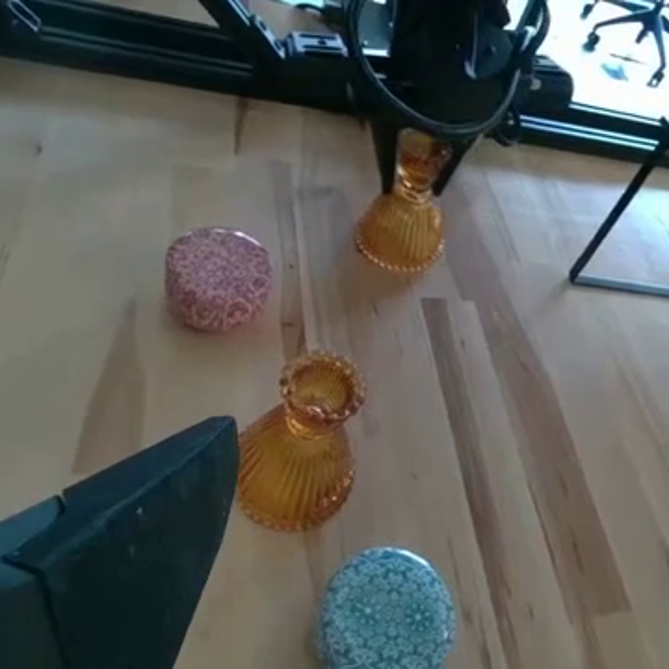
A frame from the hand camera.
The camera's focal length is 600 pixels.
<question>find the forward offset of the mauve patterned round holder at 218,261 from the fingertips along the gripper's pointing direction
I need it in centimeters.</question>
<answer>Estimated 26.1 centimeters.</answer>
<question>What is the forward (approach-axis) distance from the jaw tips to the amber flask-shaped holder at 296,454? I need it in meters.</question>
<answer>0.161 meters ahead.</answer>
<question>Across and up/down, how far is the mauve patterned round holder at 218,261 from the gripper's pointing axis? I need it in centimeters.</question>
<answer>The alignment correction needed for the mauve patterned round holder at 218,261 in the gripper's frame is 12.9 centimeters left and 2.9 centimeters down.</answer>
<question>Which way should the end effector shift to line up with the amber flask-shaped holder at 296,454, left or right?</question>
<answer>Easy: left.</answer>
